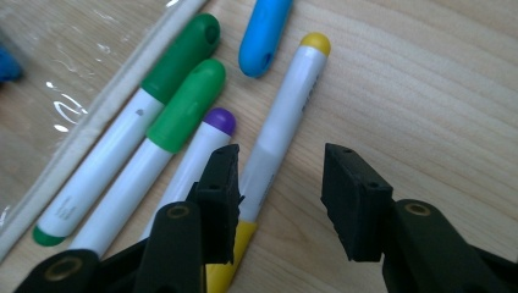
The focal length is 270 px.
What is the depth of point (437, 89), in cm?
12.3
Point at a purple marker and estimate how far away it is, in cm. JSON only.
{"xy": [214, 131], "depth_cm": 11.9}
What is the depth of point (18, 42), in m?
0.146
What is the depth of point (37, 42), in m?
0.145
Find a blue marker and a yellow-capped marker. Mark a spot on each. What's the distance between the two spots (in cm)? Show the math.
Blue marker: pixel (270, 14), depth: about 11.8 cm
Yellow-capped marker: pixel (309, 57), depth: about 11.8 cm
Difference across the image: about 2.6 cm
Depth difference = 11.8 - 11.8 = 0.0 cm
Straight-line distance = sqrt(difference across the image^2 + depth difference^2) = sqrt(2.6^2 + 0.0^2) = 2.6 cm
